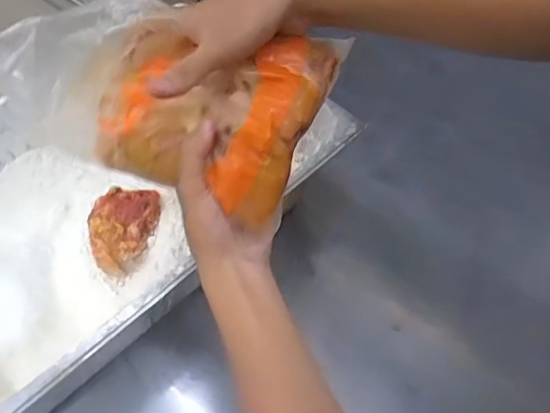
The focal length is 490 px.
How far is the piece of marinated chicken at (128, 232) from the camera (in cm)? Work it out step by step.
Edge pixels: (119, 187), (119, 277)
Physical span ≈ 10.7 cm
Apparent span = 277 - 187 = 90 px
Depth = focal length * physical span / apparent span = 490 * 10.7 / 90 = 58.3 cm
